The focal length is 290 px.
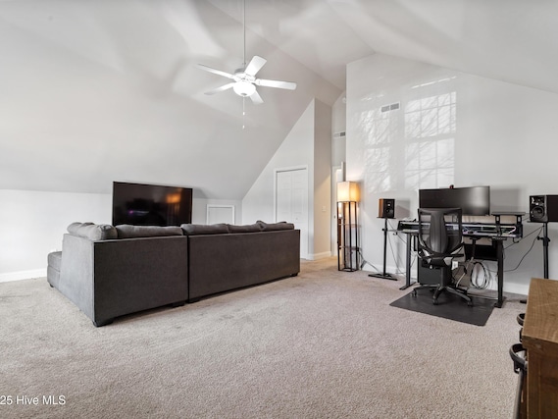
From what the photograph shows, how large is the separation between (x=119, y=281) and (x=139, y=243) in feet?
1.27

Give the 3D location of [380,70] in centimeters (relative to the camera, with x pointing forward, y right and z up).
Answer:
(505, 183, 249)

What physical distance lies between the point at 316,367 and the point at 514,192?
144 inches

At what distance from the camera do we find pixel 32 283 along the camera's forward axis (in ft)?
14.1

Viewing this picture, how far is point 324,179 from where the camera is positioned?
21.7ft

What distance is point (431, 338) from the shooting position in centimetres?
235

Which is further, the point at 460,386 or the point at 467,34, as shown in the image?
the point at 467,34

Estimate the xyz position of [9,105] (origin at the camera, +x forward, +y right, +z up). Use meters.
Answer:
(3.70, -3.35, 1.29)

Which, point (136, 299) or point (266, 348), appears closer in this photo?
point (266, 348)

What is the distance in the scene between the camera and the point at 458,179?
414cm

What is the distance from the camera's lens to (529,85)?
351 cm

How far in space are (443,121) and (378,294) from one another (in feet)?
9.31

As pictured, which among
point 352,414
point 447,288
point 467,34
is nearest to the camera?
point 352,414

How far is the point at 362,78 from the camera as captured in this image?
209 inches

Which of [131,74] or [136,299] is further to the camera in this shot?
[131,74]

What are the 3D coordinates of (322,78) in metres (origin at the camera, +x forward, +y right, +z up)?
(6.23, 0.95, 2.88)

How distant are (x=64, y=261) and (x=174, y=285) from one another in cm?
134

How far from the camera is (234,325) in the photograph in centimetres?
266

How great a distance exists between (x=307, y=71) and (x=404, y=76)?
1.97 meters

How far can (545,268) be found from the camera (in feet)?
10.7

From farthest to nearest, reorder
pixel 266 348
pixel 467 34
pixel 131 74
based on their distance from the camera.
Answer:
pixel 131 74, pixel 467 34, pixel 266 348

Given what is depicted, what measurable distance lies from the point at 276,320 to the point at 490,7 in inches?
126

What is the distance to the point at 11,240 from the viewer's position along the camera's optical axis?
4.49m
